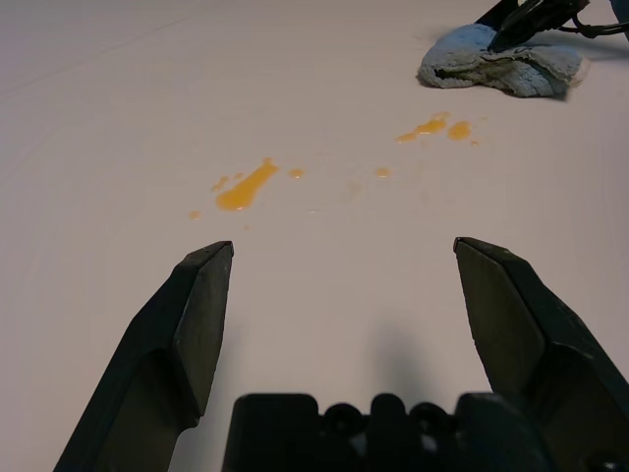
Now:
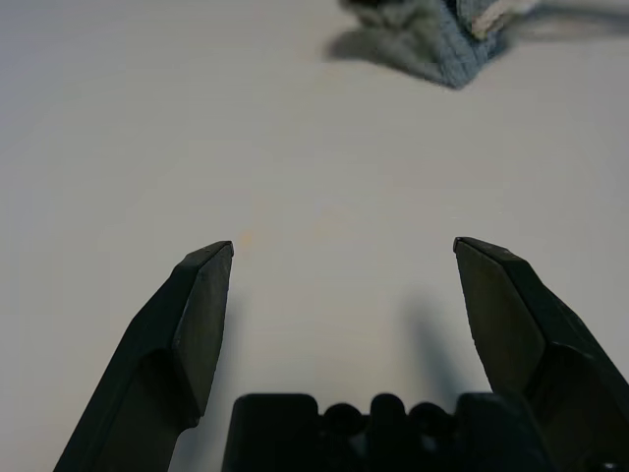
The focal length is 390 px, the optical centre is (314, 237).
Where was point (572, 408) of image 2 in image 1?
on the gripper
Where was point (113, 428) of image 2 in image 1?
on the gripper
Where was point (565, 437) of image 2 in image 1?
on the gripper
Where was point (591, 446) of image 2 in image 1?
on the gripper
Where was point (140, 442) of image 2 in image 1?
on the gripper
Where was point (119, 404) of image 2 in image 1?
on the gripper
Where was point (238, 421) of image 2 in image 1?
on the gripper
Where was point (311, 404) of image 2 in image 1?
on the gripper
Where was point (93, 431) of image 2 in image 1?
on the gripper
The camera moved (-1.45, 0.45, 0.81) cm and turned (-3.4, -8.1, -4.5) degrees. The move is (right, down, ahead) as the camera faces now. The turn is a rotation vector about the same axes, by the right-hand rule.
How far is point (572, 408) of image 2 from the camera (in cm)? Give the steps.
In image 1: it moves with the camera, so can't triangulate
Depth ≈ 7.5 cm
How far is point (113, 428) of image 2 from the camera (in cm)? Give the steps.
In image 1: it moves with the camera, so can't triangulate
Depth ≈ 6.2 cm
